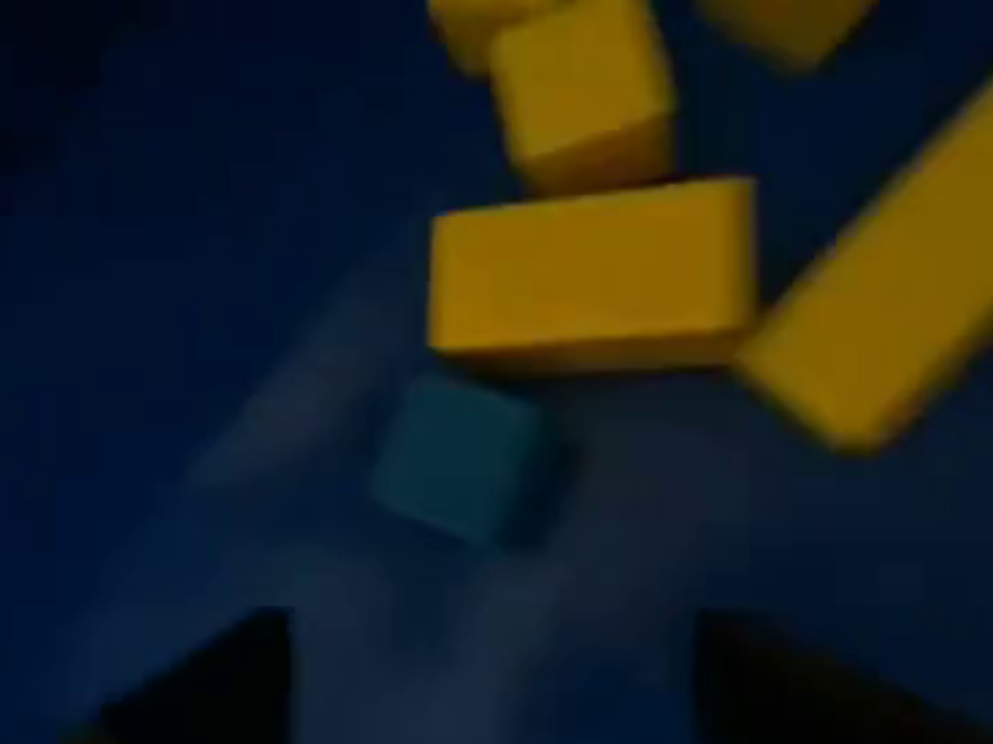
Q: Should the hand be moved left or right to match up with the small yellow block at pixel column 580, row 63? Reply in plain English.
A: Aligning the TCP with the small yellow block at pixel column 580, row 63 requires a shift to the right.
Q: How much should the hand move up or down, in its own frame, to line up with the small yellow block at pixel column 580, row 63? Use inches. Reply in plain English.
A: The up/down move of the end effector in its own frame that lines it up with the small yellow block at pixel column 580, row 63 is 2.9 inches up.
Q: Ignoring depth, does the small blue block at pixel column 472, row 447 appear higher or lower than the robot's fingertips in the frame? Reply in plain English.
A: In the frame, the small blue block at pixel column 472, row 447 appears higher than the robot's fingertips.
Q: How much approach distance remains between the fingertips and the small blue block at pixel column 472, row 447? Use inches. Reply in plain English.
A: Along the gripper's pointing direction, the small blue block at pixel column 472, row 447 lies ahead of the fingertips by 3.1 inches.
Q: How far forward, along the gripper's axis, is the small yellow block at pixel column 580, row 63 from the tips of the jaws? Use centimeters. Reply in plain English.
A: Measured along the approach axis, the fingertips are short of the small yellow block at pixel column 580, row 63 by 10.4 centimeters.
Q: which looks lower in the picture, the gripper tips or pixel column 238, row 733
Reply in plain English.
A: In the picture, pixel column 238, row 733 appears lower than the gripper tips.
